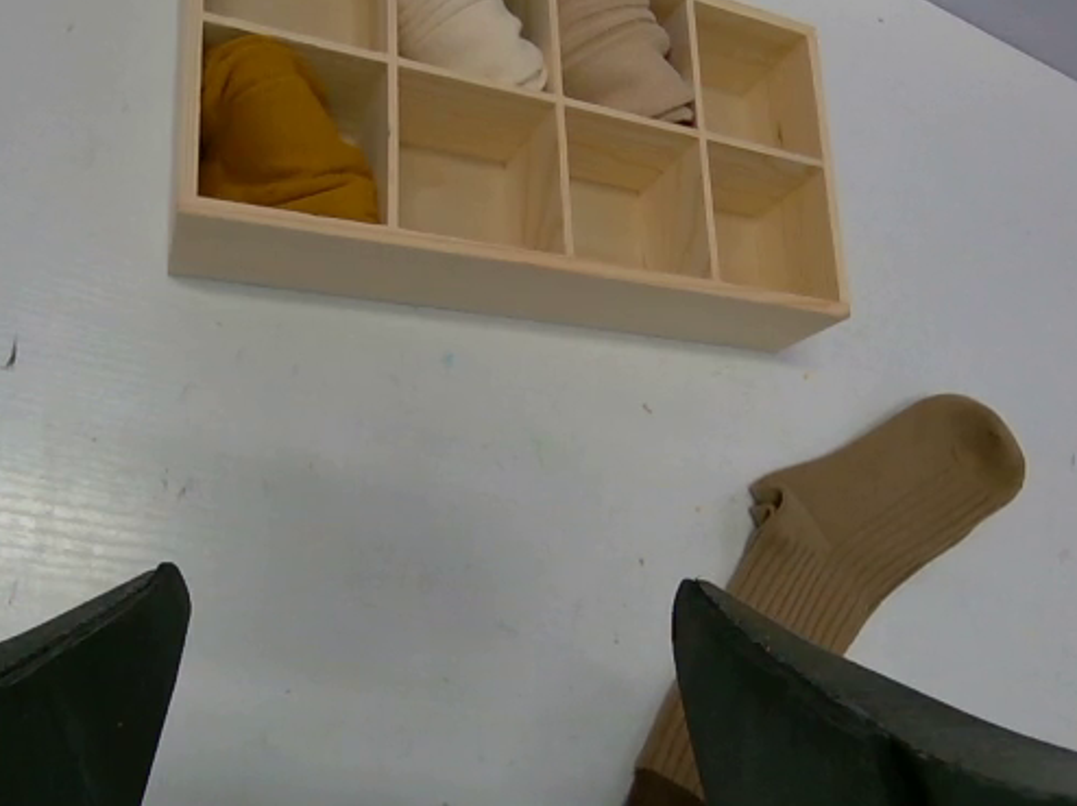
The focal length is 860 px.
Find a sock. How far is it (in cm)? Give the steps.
Location: (273, 151)
Edges: (288, 208), (292, 51)
Apparent size = sqrt((292 - 288)^2 + (208 - 51)^2) = 157 px
True size: about 6.1 cm
Depth = focal length * true size / apparent size = 860 * 6.1 / 157 = 33.4 cm
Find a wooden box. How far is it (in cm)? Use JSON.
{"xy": [543, 205], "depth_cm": 37.5}
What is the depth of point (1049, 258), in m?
0.56
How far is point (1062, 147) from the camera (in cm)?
58.8
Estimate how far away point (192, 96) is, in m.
0.30
